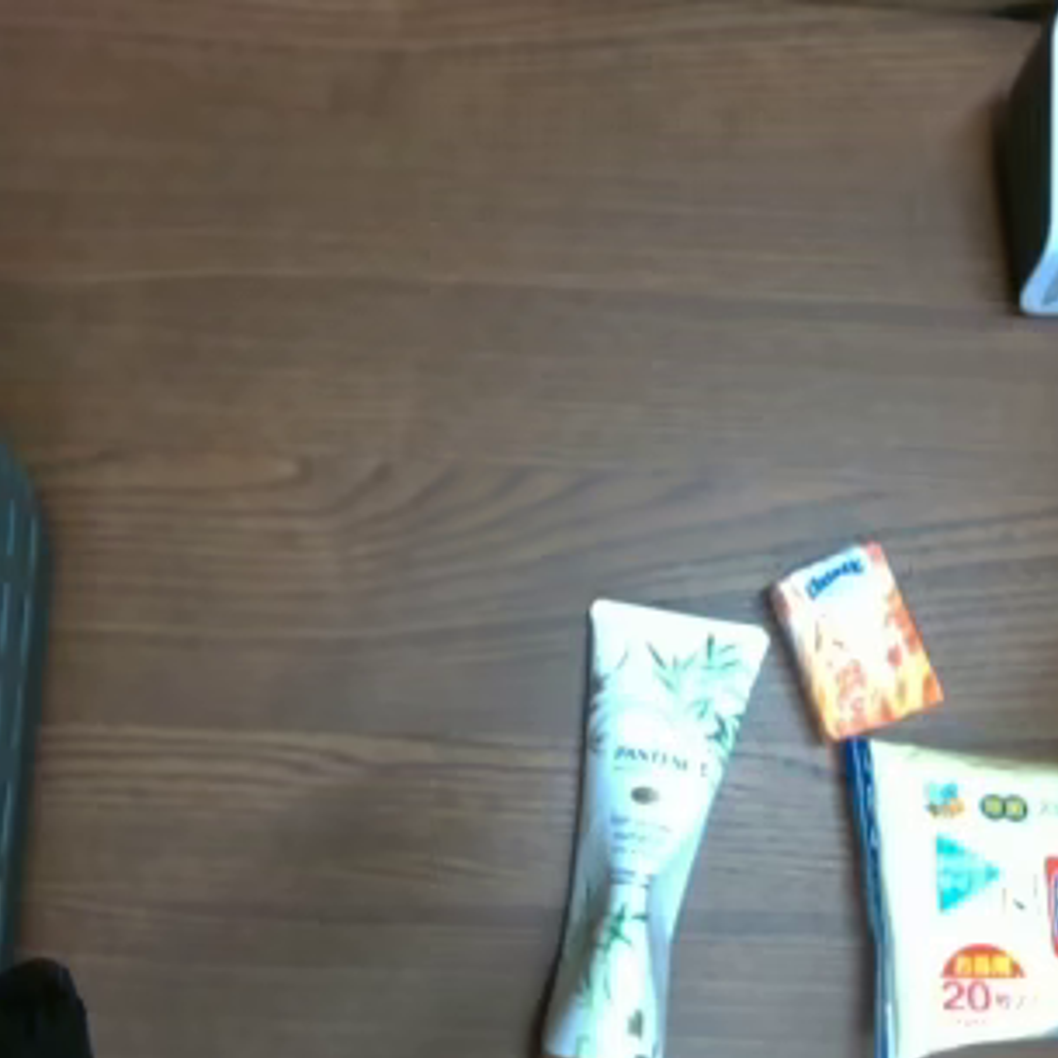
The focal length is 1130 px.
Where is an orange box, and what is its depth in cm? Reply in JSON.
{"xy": [841, 608], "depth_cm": 48.5}
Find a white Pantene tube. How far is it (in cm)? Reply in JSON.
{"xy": [671, 660], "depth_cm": 48.1}
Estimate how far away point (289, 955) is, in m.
0.467
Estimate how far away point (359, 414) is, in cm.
51.0
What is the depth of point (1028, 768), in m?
0.488
